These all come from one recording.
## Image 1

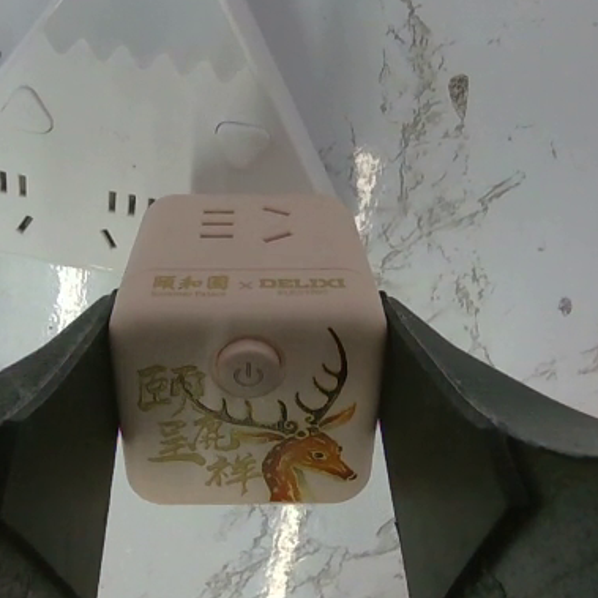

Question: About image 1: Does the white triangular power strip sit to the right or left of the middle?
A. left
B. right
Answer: A

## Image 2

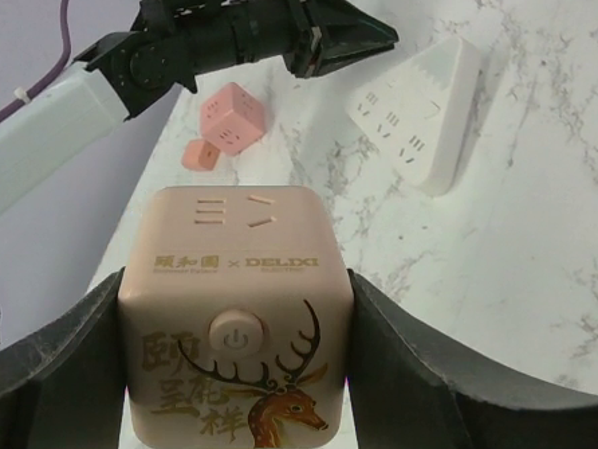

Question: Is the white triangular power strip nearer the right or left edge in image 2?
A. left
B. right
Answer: B

